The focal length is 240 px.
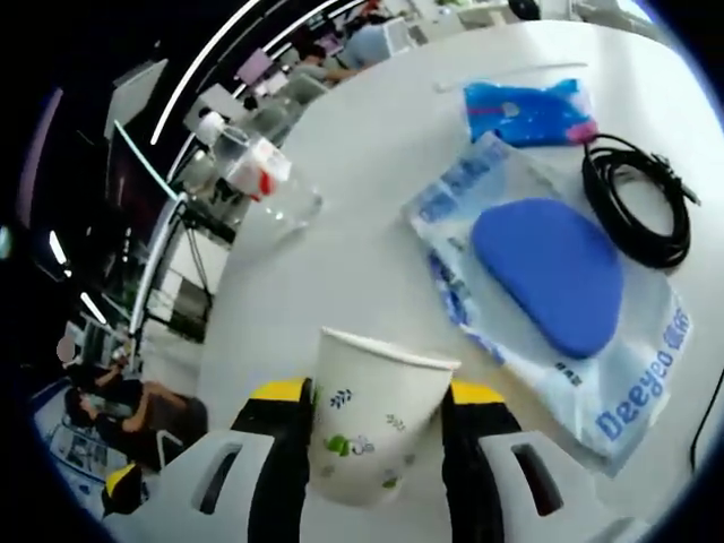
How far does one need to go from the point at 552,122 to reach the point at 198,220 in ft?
2.27

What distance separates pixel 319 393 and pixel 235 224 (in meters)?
3.50

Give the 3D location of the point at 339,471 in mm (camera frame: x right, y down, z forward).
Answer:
(-14, 83, 76)

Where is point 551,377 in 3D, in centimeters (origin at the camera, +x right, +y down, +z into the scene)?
(8.4, 4.8, 8.2)

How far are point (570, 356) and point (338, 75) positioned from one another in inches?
87.43

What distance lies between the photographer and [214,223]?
51.0 cm

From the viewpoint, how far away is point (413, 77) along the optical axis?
1.194 ft

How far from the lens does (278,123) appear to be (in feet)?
6.74

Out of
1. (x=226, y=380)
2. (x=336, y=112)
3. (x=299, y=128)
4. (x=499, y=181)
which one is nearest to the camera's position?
(x=499, y=181)

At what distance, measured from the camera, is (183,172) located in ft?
10.46

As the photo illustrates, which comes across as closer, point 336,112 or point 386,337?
point 386,337

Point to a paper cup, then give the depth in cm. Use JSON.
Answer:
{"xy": [373, 424], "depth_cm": 7.7}

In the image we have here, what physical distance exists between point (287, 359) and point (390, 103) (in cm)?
41.5

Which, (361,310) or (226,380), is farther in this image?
(226,380)

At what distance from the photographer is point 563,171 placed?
0.13 m

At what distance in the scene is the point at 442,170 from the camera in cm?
19.8

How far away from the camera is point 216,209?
3.42 meters

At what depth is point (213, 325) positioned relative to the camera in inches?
12.94
